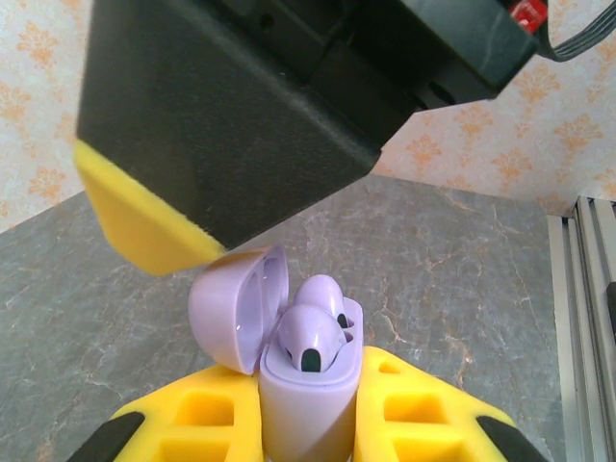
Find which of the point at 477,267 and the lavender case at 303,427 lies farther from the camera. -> the point at 477,267
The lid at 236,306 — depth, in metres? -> ~0.069 m
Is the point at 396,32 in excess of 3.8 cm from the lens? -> yes
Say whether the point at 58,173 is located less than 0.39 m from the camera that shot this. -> no
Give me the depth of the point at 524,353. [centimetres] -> ~35.2 cm
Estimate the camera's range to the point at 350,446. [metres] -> ~0.071 m
